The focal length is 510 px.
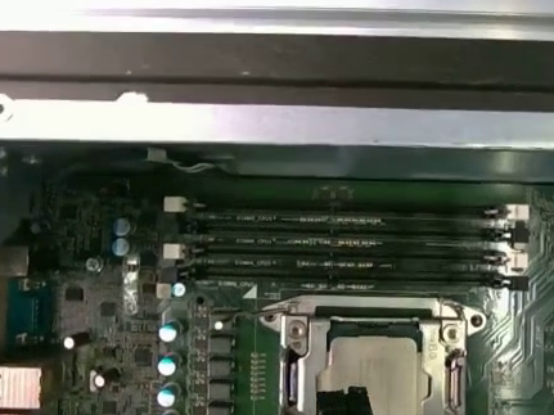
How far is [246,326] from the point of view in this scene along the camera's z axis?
233mm

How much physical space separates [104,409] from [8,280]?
0.236ft

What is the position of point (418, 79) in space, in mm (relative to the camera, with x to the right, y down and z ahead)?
(23, -21, 83)

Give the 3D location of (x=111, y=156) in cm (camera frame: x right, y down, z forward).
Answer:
(-5.8, -1.8, 18.5)

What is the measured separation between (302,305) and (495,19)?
174mm

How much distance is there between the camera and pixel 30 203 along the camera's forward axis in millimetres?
202

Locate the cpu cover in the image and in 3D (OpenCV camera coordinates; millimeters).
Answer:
(356, 312), at (36, 47, 228)

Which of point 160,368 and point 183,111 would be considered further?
point 160,368

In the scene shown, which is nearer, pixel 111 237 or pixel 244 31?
pixel 111 237

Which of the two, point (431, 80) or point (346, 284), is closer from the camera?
point (431, 80)

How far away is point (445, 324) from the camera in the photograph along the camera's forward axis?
0.221 metres

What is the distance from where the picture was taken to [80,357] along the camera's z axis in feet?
0.782

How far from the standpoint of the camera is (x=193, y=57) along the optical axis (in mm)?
86

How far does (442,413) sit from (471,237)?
0.079 meters

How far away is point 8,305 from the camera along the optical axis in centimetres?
23.0

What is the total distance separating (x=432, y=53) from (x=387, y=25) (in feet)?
0.626

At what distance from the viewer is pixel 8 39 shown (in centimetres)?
8.9

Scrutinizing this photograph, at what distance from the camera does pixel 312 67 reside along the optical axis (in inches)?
3.32
